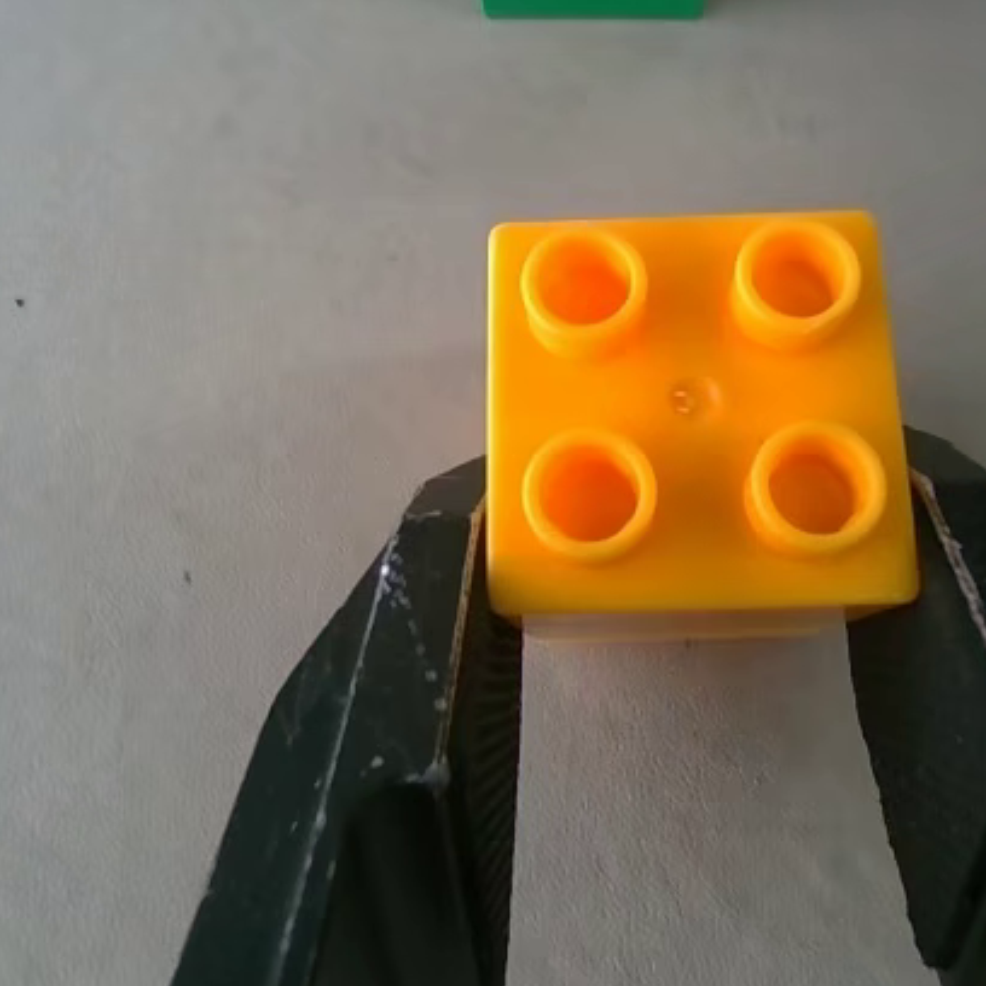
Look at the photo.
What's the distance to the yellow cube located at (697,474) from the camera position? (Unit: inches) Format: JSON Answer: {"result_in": 3.0}
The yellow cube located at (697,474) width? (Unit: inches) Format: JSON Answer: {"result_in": 1.3}
